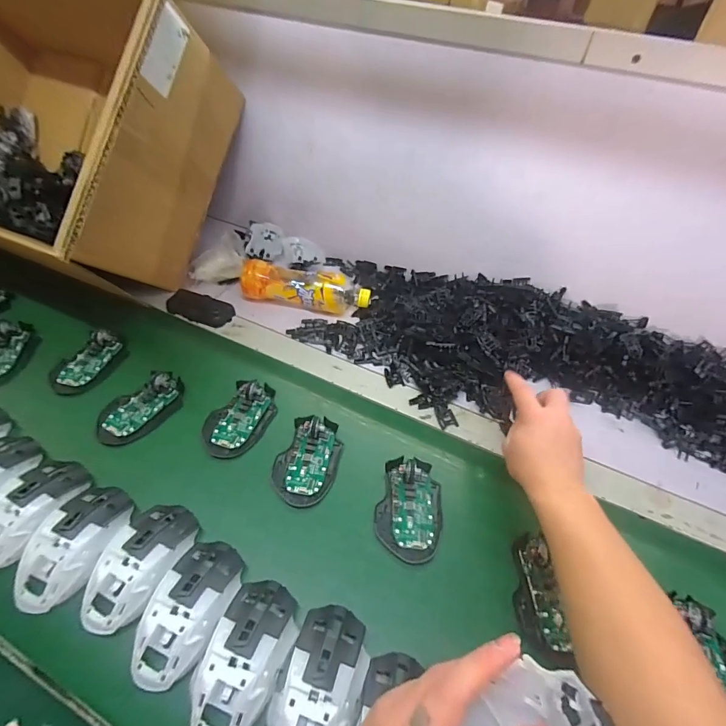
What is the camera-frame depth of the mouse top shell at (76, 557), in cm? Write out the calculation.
Opposite edges: (111, 487), (24, 613)
Physical span across the view ~ 15.0 cm
Apparent span = sqrt((111 - 24)**2 + (613 - 487)**2) = 153 px
Focal length ~ 390 px
Depth = focal length * physical span / apparent span = 390 * 15.0 / 153 = 38.2 cm
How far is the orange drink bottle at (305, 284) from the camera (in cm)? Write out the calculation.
Opposite edges: (240, 275), (371, 300)
Physical span across the view ~ 23.3 cm
Apparent span = sqrt((371 - 240)**2 + (300 - 275)**2) = 133 px
Depth = focal length * physical span / apparent span = 390 * 23.3 / 133 = 68.3 cm
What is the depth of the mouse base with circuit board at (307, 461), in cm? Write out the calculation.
Opposite edges: (329, 419), (287, 504)
Physical span across the view ~ 11.7 cm
Apparent span = sqrt((329 - 287)**2 + (504 - 419)**2) = 95 px
Depth = focal length * physical span / apparent span = 390 * 11.7 / 95 = 48.0 cm
